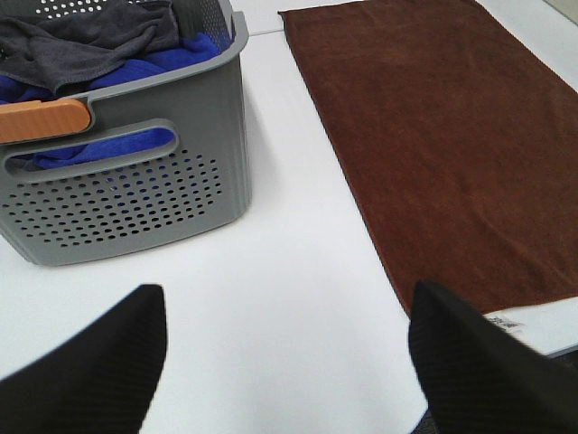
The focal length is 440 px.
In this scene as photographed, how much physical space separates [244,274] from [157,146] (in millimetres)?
147

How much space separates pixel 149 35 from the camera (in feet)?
1.83

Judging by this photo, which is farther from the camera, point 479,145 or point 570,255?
point 479,145

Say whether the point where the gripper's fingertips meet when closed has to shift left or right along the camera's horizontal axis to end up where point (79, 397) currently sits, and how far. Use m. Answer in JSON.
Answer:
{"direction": "left", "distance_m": 0.033}

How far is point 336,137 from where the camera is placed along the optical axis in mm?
544

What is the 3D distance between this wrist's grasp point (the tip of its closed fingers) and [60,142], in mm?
248

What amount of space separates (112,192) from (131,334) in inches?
11.35

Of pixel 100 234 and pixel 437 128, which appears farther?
pixel 437 128

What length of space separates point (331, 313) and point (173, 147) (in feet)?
0.64

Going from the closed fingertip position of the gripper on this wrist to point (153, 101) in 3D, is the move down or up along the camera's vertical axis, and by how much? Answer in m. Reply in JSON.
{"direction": "up", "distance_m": 0.097}

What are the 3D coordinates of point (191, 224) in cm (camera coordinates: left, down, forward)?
(9.2, 2.6, 42.7)

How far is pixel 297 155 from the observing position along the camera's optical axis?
0.53 metres

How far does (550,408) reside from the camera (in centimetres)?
6.4

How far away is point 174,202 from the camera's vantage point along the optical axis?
0.39 meters

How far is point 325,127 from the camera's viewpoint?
55.9 centimetres

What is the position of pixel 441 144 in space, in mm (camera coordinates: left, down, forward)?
(-183, -63, 533)

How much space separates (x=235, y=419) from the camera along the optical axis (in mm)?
337

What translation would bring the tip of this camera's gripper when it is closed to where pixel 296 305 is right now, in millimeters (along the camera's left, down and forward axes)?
(-9, 65, 278)

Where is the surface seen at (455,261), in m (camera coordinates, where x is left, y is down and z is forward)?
(-0.159, 0.061, 0.423)

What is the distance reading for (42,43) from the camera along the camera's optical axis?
51.3 centimetres

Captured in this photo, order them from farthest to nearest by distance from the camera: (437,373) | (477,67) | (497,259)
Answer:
1. (477,67)
2. (497,259)
3. (437,373)

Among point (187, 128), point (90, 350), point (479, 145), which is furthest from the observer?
point (479, 145)

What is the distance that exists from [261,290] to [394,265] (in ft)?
0.42

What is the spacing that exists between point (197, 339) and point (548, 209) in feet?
1.22

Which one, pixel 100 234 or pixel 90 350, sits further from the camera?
pixel 100 234

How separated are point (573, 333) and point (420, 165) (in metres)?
0.22

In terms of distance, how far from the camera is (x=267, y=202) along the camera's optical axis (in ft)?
1.57
